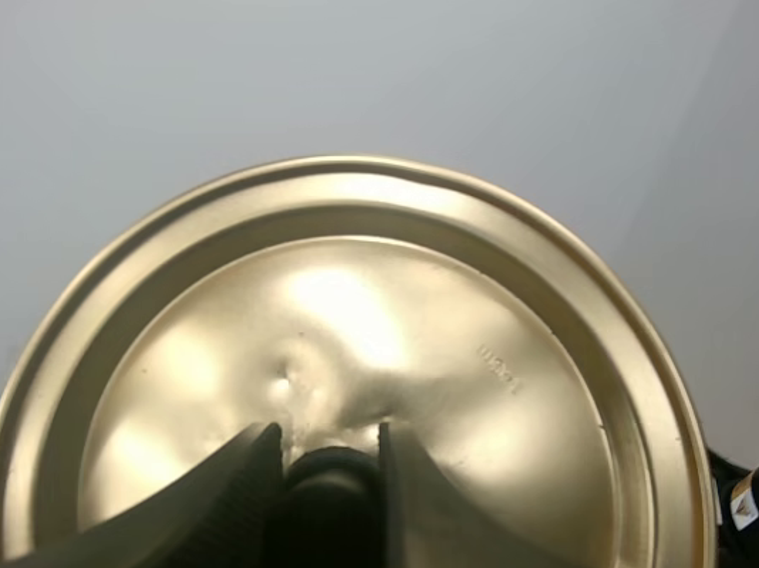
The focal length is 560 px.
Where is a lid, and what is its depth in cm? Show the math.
Location: (330, 298)
Edge pixels: (31, 343), (697, 425)
Span in pixels = √((697 - 31)² + (425 - 343)²) = 671 px
Physical span ≈ 16.0 cm
Distance from the camera = focal length · physical span / span in pixels = 560 · 16.0 / 671 = 13.4 cm
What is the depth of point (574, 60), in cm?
42.9
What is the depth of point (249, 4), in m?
0.342
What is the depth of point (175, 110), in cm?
34.2
